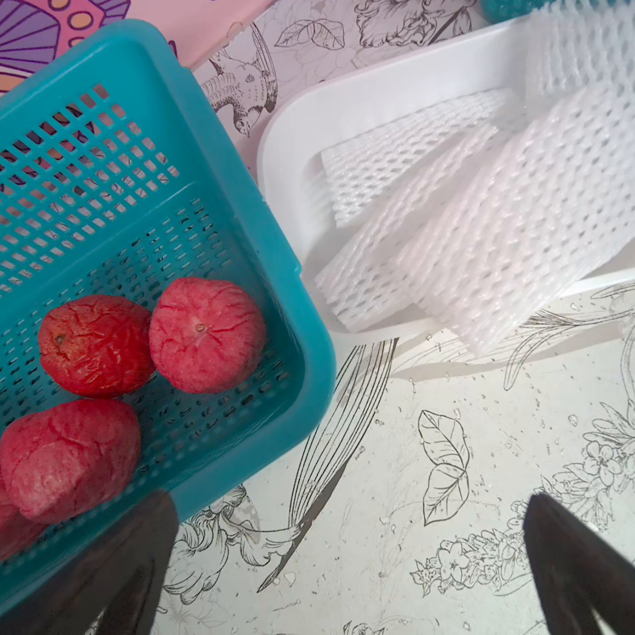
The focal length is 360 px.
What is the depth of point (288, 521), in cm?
24.0
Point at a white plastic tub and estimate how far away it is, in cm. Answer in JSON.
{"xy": [469, 64], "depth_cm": 23.2}
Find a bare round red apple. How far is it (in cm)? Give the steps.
Position in the image: (70, 448)
Edge pixels: (56, 406), (89, 509)
Size in pixels = sqrt((89 - 56)**2 + (509 - 406)**2) = 108 px
Physical size ~ 6.1 cm
Distance = focal length * physical size / size in pixels = 360 * 6.1 / 108 = 20.3 cm
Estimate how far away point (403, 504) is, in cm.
23.1
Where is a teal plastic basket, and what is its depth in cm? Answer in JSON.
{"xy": [91, 190], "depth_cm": 27.2}
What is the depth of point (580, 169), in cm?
17.3
